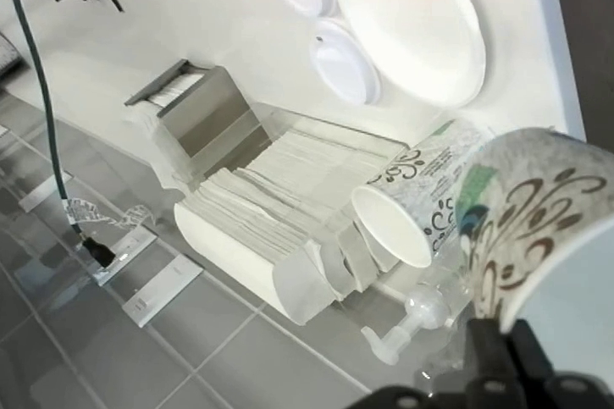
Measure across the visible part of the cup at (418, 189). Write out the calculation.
Actual size ≈ 12.4 cm
Opposite edges: (380, 243), (468, 122)
Size in the image = √((468 - 380)² + (243 - 122)²) = 150 px
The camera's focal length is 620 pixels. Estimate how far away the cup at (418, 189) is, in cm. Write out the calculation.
Depth = focal length · actual size / size in the image = 620 · 12.4 / 150 = 51.3 cm
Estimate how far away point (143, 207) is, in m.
1.030
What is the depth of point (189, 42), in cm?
84.5
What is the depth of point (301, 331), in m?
0.693
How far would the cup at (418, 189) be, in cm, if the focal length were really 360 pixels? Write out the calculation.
Depth = focal length · actual size / size in the image = 360 · 12.4 / 150 = 29.8 cm
